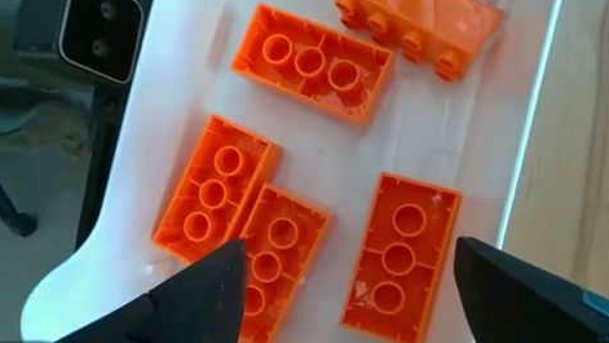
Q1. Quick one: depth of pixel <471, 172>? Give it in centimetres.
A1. 18.3 centimetres

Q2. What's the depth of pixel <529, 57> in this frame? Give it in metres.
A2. 0.183 metres

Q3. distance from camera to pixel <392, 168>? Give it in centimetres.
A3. 19.0 centimetres

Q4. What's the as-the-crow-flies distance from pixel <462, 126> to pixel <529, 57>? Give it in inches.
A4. 1.6 inches

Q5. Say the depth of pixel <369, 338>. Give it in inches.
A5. 7.2 inches

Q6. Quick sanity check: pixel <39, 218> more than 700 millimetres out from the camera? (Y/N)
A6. Y

